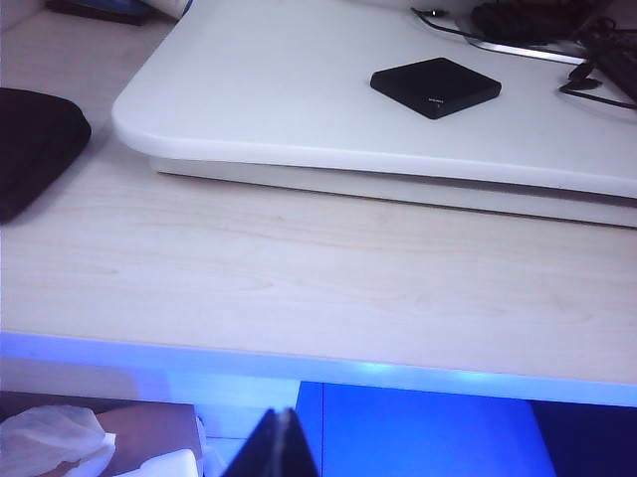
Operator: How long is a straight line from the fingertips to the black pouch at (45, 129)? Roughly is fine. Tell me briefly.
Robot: Measured at the fingertips, my distance to the black pouch at (45, 129) is 34 centimeters.
